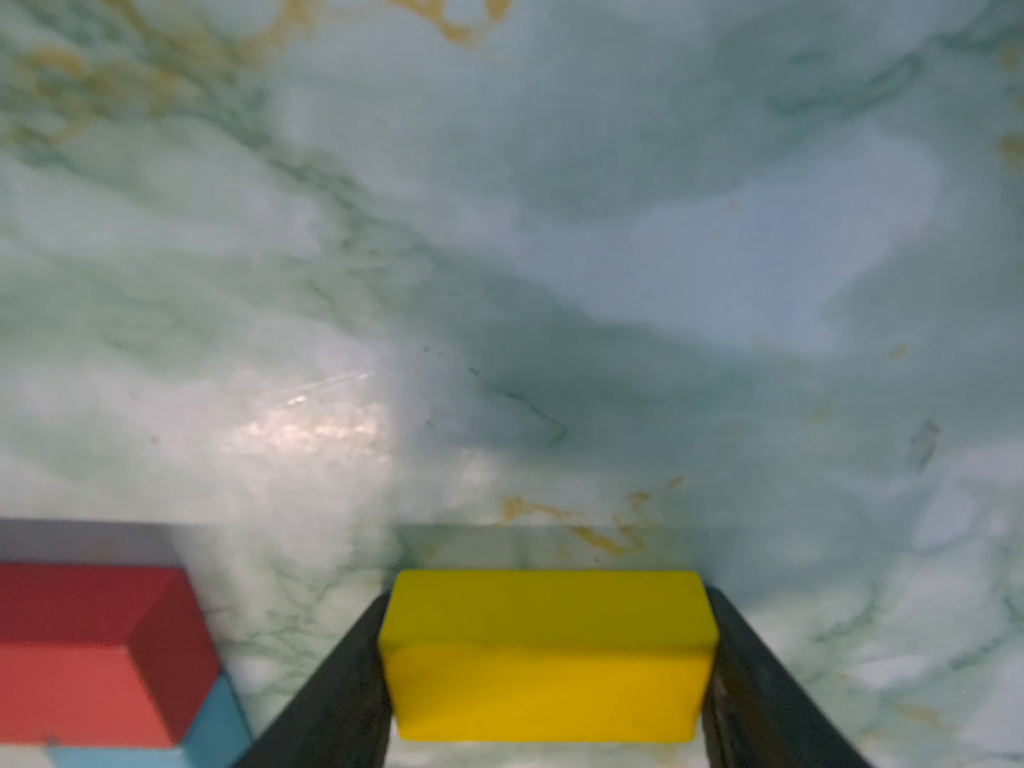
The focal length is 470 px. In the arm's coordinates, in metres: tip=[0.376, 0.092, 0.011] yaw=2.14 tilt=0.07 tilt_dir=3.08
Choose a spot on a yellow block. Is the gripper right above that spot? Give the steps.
Yellow block: pixel (546, 653)
Going straight down, the gripper lands at: (534, 620)
Offset right in the image ≈ 0.001 m
Offset up in the image ≈ 0.010 m, ignoring height (the point only appears below the landing spot because of the viewpoint)
Image right, in the arm's axes = (cos(yaw), sin(yaw)) = (cos(2.14), sin(2.14)) = (-0.539, 0.842)
Image up, in the arm's axes = (-sin(yaw), cos(yaw)) = (-0.842, -0.539)
Move = offset right * image right + offset up * image up = 0.001 * (-0.539, 0.842) + 0.010 * (-0.842, -0.539) = (-0.009, -0.005) m
Goal = tip + move = (0.376, 0.092) + (-0.009, -0.005) = (0.367, 0.087) m
Distance to move = sqrt((-0.009)^2 + (-0.005)^2) = 0.010 m
Lined up (within 0.02 m)? 0.010 < 0.02, so yes
